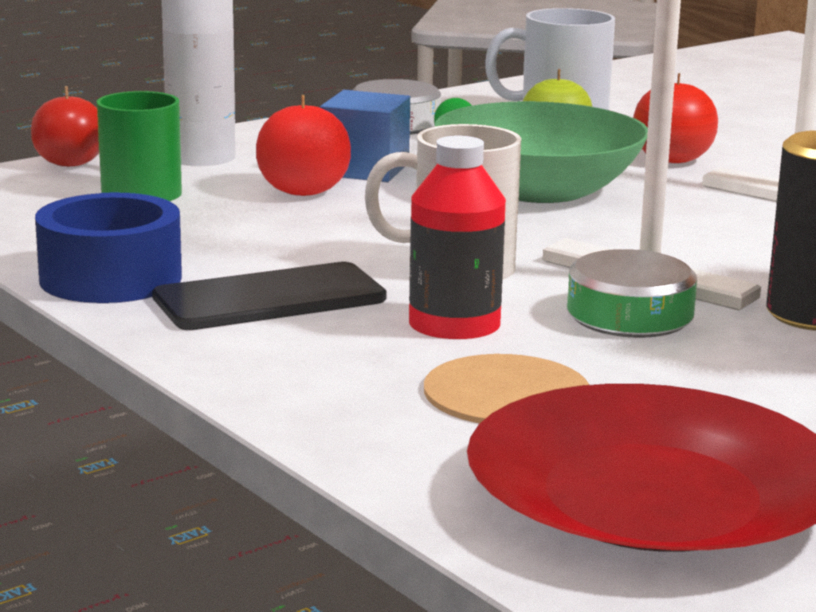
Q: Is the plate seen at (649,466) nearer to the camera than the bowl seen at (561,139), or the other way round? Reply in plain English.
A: For the bowl seen at (561,139) versus the plate seen at (649,466), closer to the camera is the plate.
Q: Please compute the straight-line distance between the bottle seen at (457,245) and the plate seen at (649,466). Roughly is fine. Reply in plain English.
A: As the crow flies, the bottle seen at (457,245) to the plate seen at (649,466) is 222 mm.
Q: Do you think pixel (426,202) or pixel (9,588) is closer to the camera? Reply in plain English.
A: Pixel (426,202) and pixel (9,588) differ in depth, and the closer of them is pixel (426,202).
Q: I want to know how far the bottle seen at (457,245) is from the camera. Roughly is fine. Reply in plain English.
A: In this image, the depth of the bottle seen at (457,245) is roughly 1059 mm.
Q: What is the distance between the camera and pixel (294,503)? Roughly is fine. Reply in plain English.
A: The z-distance from the camera to pixel (294,503) is 904 mm.
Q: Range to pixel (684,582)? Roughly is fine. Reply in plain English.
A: Pixel (684,582) is at a depth of 798 mm.
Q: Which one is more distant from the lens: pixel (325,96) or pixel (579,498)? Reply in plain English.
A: Of pixel (325,96) and pixel (579,498), the one sitting further away is pixel (325,96).
